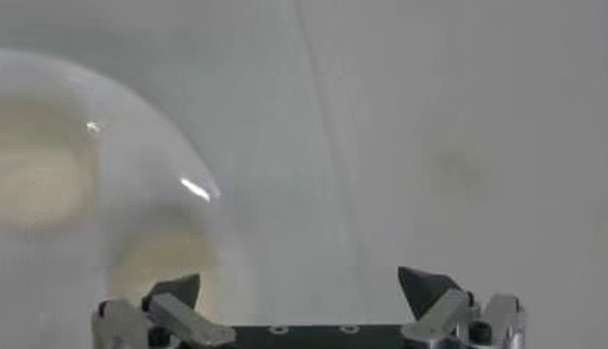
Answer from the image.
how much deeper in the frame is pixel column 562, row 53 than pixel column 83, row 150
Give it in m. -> Roughly 0.11 metres.
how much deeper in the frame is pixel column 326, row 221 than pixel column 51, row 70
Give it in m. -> Roughly 0.23 metres.
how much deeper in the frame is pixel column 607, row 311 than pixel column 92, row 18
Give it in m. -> Roughly 0.06 metres.
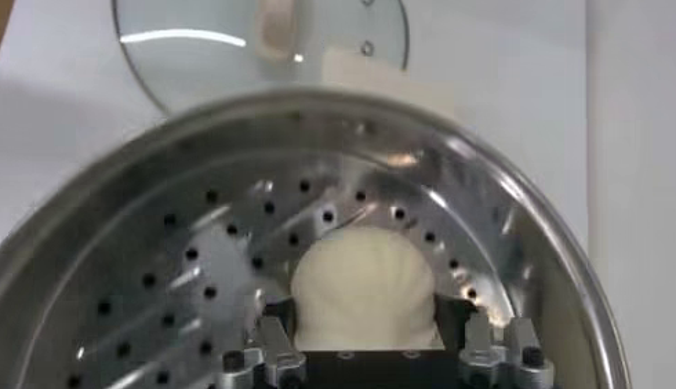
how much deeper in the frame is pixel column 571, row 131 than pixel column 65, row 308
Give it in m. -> Roughly 0.28 metres.
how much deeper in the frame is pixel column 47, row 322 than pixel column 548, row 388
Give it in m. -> Roughly 0.08 metres.
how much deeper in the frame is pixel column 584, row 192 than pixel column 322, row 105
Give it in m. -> Roughly 0.27 metres.
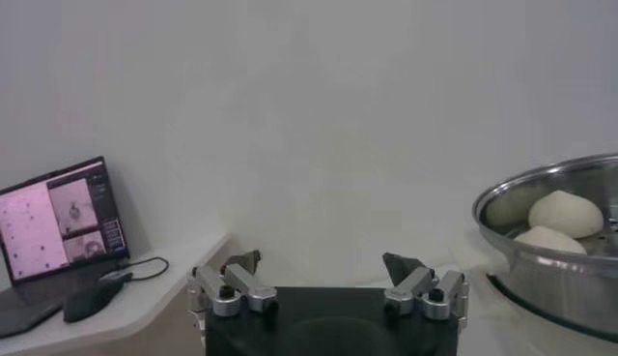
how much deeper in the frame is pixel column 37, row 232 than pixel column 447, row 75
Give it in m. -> Roughly 0.13 metres.
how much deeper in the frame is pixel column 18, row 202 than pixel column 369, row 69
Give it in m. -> Roughly 0.12 metres.
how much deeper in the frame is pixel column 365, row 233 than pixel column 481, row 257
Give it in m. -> Roughly 0.40 metres.
